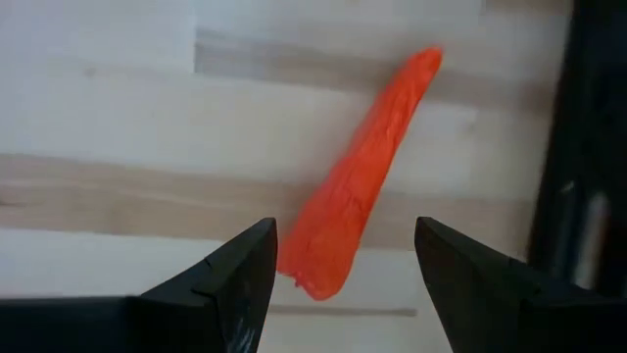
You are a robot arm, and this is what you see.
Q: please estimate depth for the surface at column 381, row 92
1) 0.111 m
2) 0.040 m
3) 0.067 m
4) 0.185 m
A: 4
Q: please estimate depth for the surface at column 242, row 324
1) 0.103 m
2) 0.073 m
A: 2
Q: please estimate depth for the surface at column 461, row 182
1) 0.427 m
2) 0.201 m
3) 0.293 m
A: 2
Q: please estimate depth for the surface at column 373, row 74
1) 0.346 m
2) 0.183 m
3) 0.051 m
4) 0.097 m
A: 2
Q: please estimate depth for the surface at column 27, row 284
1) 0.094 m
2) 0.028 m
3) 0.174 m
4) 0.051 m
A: 3
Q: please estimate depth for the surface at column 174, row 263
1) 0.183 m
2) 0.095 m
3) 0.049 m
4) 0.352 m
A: 1
